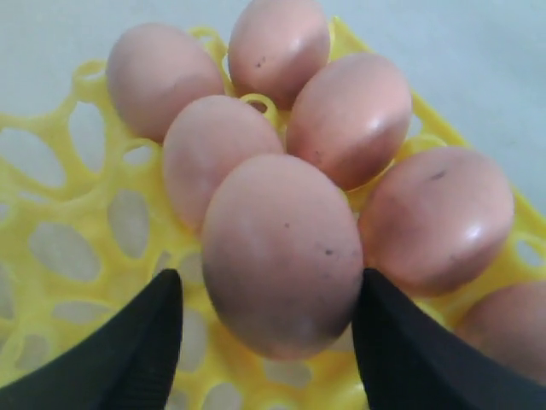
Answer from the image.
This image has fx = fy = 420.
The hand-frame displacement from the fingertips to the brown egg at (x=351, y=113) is 27 millimetres to the right, 47 millimetres up and 33 millimetres forward.
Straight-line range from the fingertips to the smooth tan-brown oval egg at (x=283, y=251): 33 millimetres.
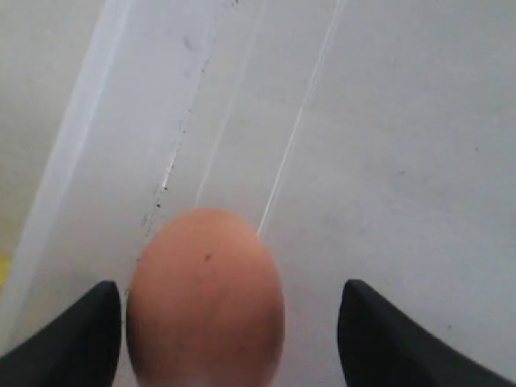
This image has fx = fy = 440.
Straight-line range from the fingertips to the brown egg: 18 millimetres.
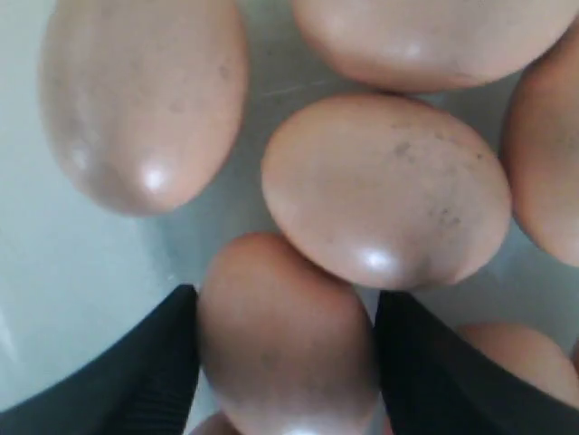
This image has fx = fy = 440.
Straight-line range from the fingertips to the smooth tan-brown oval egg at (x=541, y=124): 77 millimetres.
